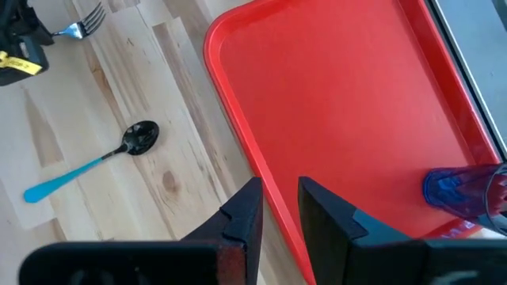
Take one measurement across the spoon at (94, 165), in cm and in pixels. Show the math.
Physical span ≈ 19.9 cm
Opposite edges: (35, 202), (157, 127)
Span in the image = √((157 − 35)² + (202 − 127)²) = 143 px
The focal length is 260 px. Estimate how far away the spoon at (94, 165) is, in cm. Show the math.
Distance from the camera = focal length × physical span / span in the image = 260 × 19.9 / 143 = 36.2 cm
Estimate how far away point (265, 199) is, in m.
0.376
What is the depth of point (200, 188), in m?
0.371
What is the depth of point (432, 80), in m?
0.418
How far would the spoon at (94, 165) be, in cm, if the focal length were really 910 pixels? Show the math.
Distance from the camera = focal length × physical span / span in the image = 910 × 19.9 / 143 = 126.6 cm
